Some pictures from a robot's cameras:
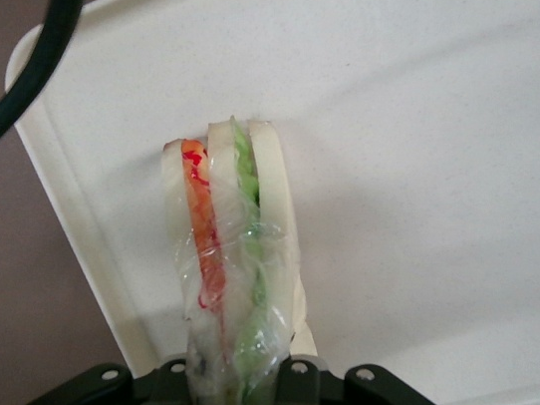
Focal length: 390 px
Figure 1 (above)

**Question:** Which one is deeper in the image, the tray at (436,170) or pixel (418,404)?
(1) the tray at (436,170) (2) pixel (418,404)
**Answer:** 1

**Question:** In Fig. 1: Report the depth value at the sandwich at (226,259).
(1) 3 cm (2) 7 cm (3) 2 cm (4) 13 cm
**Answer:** 4

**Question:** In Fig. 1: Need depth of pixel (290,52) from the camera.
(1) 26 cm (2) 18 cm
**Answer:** 2

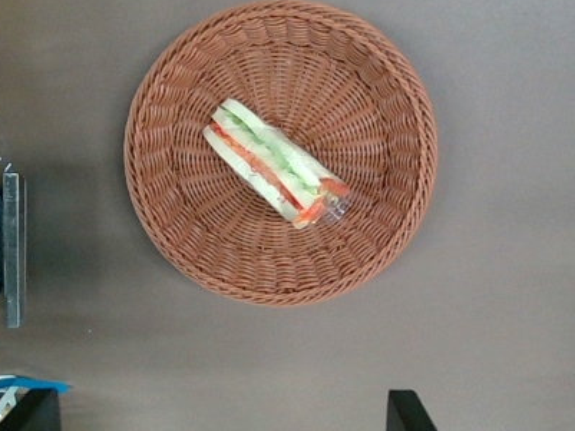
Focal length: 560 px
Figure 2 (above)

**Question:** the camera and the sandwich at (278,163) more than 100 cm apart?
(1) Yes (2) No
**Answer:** 2

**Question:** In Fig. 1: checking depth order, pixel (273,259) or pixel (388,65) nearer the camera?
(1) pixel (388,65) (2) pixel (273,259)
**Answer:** 2

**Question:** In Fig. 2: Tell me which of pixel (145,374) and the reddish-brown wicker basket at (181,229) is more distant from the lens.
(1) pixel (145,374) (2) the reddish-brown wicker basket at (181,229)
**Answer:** 1

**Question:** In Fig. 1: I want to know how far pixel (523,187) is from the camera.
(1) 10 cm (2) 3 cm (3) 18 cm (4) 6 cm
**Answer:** 3

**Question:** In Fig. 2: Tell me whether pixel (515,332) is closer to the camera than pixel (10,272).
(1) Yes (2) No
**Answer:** 2

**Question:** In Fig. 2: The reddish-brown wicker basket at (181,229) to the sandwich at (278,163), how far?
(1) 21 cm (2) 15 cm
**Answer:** 2

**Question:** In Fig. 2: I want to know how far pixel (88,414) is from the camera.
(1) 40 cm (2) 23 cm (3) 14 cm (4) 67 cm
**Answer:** 4

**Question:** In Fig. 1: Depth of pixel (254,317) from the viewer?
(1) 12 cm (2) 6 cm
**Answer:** 1

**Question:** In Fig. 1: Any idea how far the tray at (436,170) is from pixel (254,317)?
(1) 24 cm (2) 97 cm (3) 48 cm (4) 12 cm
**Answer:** 4

